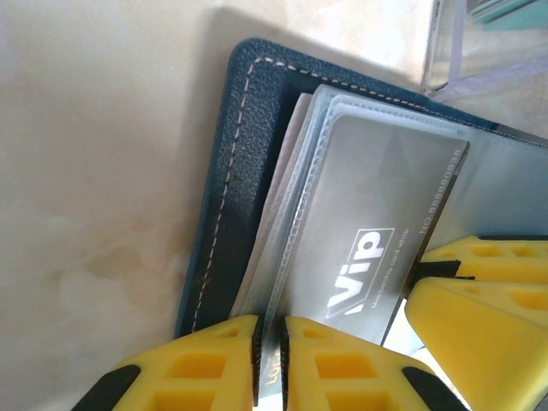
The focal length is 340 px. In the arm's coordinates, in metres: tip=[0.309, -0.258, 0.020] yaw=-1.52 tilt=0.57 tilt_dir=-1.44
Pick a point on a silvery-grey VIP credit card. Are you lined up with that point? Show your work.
Silvery-grey VIP credit card: pixel (377, 223)
Where the gripper would land: (271, 331)
Gap right in the image ≈ 0.029 m
Gap up in the image ≈ 0.030 m
Image right, in the arm's axes = (cos(yaw), sin(yaw)) = (cos(-1.52), sin(-1.52)) = (0.051, -0.999)
Image up, in the arm's axes = (-sin(yaw), cos(yaw)) = (0.999, 0.051)
Move = gap right * image right + gap up * image up = 0.029 * (0.051, -0.999) + 0.030 * (0.999, 0.051) = (0.031, -0.027) m
New position = tip + move = (0.309, -0.258) + (0.031, -0.027) = (0.340, -0.285) m
Distance to move = sqrt(0.031^2 + (-0.027)^2) = 0.041 m
Lined up (within 0.02 m)? 0.041 >= 0.02, so no
